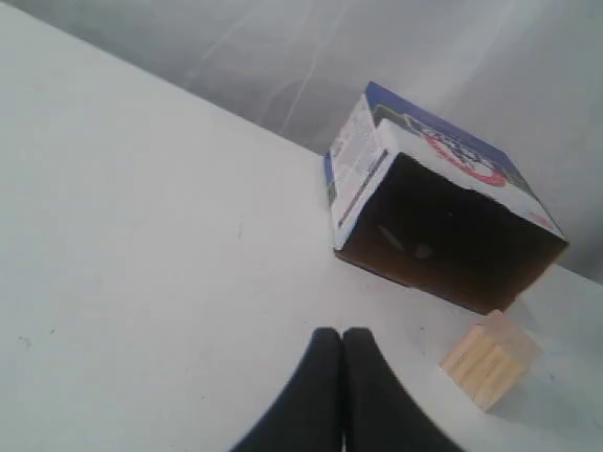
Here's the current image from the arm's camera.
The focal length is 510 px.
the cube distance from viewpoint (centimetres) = 47.1
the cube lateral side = right
